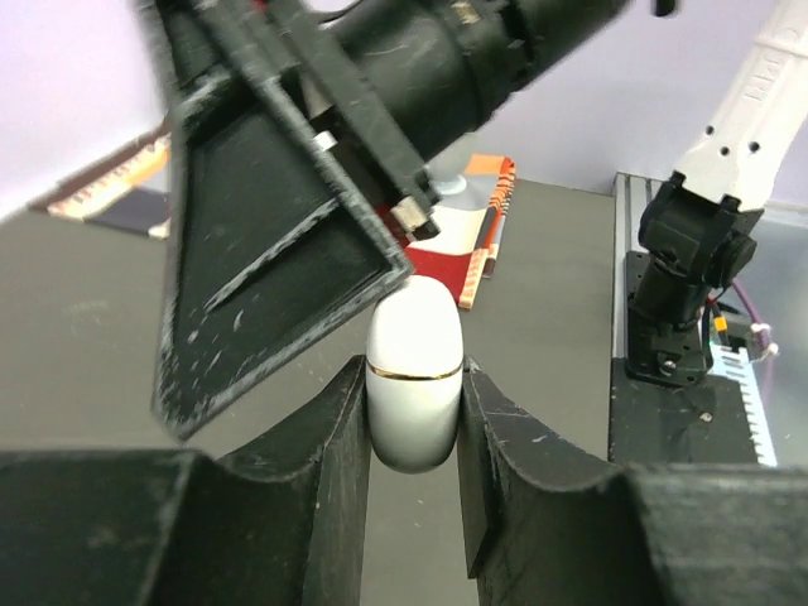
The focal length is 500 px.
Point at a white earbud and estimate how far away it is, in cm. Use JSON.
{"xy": [413, 373], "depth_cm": 10.7}
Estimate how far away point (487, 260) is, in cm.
56.5
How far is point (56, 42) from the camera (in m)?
0.623
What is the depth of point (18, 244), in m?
0.549
